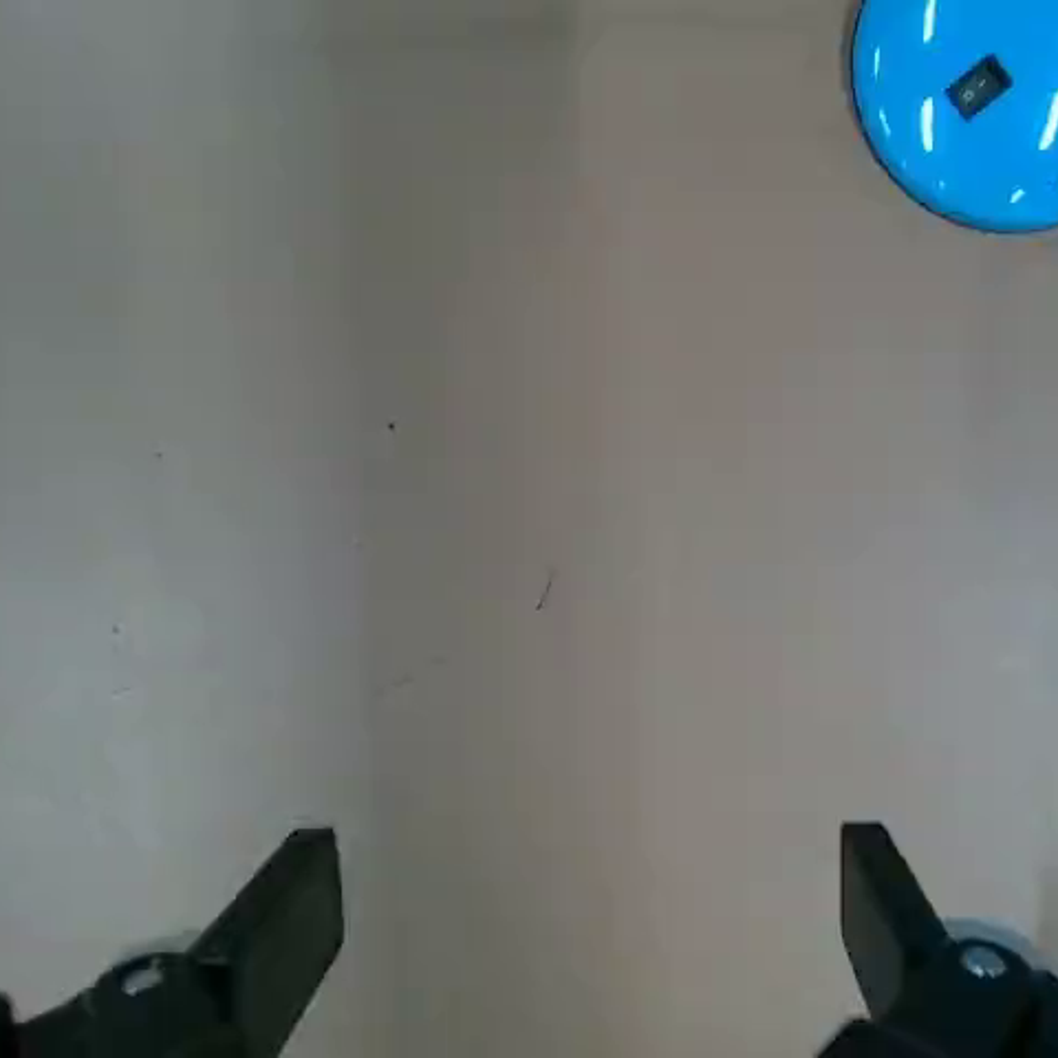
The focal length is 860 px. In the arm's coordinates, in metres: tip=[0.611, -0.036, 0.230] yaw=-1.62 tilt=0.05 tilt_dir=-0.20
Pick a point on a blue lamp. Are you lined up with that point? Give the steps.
Blue lamp: at (1010, 115)
Going straight down, the gripper lands at: (623, 624)
Error right in the image ≈ 0.157 m
Error up in the image ≈ 0.206 m
Image right, in the arm's axes = (cos(yaw), sin(yaw)) = (cos(-1.62), sin(-1.62)) = (-0.049, -0.999)
Image up, in the arm's axes = (-sin(yaw), cos(yaw)) = (0.999, -0.049)
Move = error right * image right + error up * image up = 0.157 * (-0.049, -0.999) + 0.206 * (0.999, -0.049) = (0.198, -0.167) m
Target = tip + move = (0.611, -0.036) + (0.198, -0.167) = (0.809, -0.203) m
Distance to move = sqrt(0.198^2 + (-0.167)^2) = 0.259 m
Lined up (within 0.02 m)? 0.259 >= 0.02, so no
